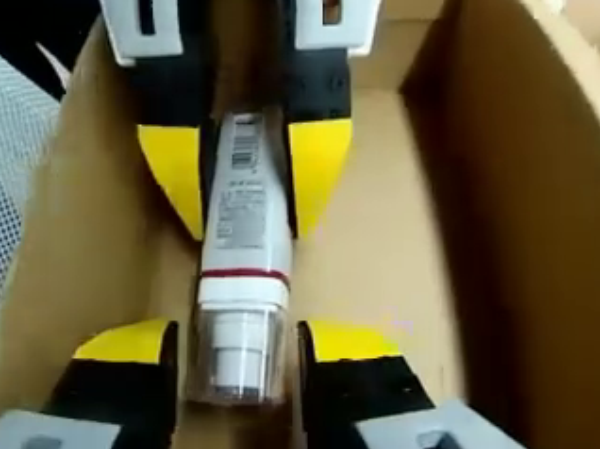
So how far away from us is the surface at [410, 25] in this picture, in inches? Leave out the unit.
6.5
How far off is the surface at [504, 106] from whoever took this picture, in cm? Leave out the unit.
13.3
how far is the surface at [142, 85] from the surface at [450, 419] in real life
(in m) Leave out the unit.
0.120
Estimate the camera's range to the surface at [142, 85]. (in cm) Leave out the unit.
11.0
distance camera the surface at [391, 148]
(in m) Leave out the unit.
0.191
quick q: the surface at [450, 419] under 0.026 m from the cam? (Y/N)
N
